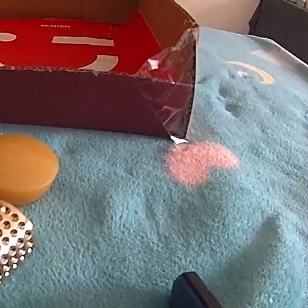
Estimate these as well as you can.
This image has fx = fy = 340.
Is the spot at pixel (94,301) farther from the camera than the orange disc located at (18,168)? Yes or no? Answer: No.
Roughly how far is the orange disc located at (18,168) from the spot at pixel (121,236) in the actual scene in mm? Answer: 53 mm.
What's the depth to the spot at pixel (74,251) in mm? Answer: 127 mm.
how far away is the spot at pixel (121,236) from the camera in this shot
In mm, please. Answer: 138 mm.
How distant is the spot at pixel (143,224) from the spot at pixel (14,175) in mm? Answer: 61 mm.
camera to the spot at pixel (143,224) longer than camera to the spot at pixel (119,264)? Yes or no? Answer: Yes.
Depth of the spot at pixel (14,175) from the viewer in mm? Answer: 134 mm.
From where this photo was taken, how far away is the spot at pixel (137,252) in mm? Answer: 133 mm.
